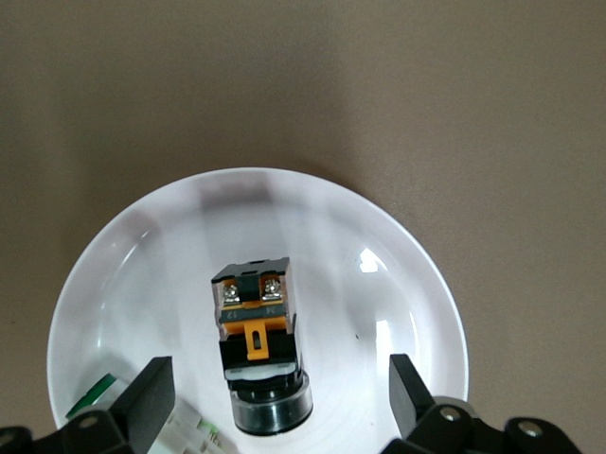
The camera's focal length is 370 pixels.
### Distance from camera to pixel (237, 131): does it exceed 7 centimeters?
yes

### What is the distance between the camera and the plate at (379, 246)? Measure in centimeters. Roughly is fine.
Its depth is about 16 centimeters.

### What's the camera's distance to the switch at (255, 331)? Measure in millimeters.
The depth is 139 millimeters.

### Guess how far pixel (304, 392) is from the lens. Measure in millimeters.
The camera is 148 millimeters from pixel (304, 392).

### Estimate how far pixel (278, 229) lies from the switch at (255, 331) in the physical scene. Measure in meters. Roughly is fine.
0.05 meters or so.

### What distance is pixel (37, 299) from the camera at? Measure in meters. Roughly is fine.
0.18 meters or so.

